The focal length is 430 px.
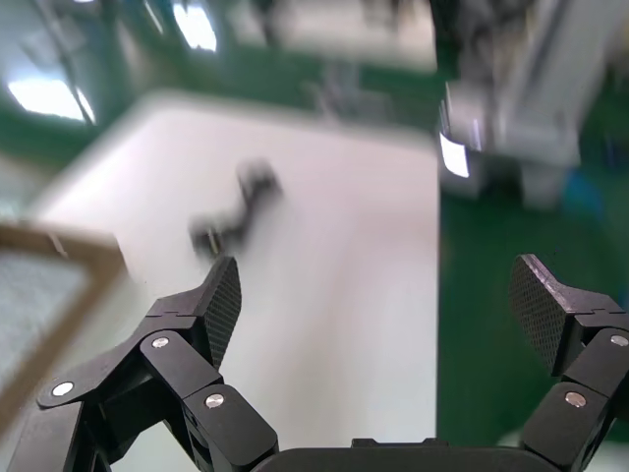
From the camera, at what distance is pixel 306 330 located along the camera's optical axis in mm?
476

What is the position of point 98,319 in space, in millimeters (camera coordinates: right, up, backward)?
(-232, -90, -477)

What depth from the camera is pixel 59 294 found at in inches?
19.03

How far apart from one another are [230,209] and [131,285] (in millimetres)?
158

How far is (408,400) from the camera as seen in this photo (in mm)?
420

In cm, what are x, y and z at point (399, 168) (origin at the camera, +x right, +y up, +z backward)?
(12.8, 10.0, -63.2)

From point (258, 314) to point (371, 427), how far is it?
0.174m

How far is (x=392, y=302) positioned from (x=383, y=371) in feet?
0.281

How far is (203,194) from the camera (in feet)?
1.961

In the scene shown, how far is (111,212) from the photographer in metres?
0.584

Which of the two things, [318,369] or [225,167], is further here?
[225,167]

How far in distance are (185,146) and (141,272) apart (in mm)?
233

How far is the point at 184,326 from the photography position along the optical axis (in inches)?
4.53

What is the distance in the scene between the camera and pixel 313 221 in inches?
22.21

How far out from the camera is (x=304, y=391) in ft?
1.415

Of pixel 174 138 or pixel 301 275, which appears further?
pixel 174 138

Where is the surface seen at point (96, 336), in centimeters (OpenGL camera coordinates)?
(-22.7, -10.6, -46.2)

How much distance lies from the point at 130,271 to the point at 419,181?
400mm

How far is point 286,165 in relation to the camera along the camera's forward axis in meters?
0.636

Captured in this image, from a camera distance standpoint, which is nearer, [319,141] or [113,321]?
[113,321]

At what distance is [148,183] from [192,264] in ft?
0.524
